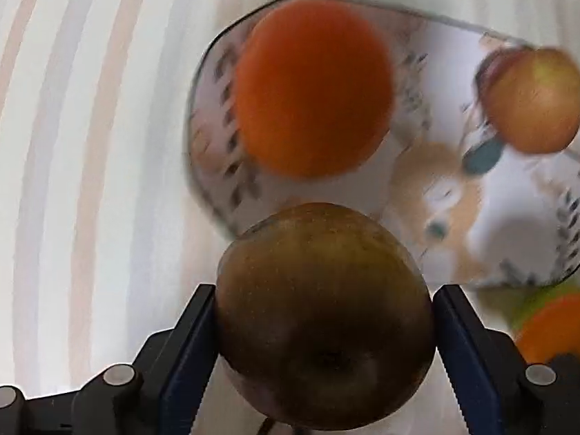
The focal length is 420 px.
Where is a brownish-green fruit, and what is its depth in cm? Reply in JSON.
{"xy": [325, 332], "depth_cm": 9.6}
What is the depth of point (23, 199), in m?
0.198
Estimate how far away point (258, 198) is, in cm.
21.7
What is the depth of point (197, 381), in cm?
9.1
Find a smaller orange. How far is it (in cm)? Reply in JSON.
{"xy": [578, 322], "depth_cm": 14.8}
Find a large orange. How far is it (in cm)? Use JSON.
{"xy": [314, 70], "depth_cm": 16.3}
